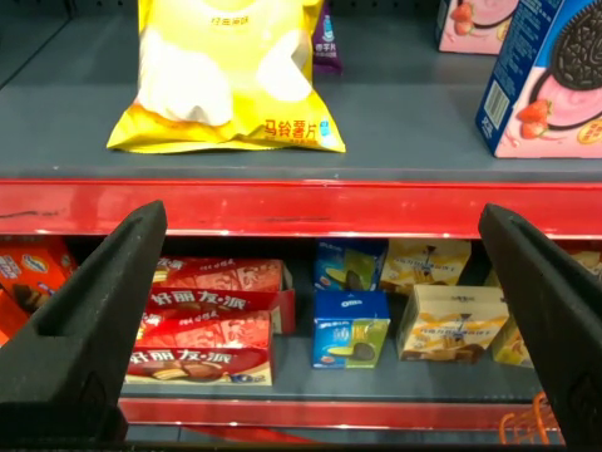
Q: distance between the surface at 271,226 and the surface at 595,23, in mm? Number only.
227

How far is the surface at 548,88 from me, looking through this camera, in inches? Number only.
10.1

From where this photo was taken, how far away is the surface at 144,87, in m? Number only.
0.270

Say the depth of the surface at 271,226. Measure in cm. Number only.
29.4

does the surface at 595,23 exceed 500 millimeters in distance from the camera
no

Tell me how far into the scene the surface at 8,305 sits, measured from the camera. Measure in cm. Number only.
53.1

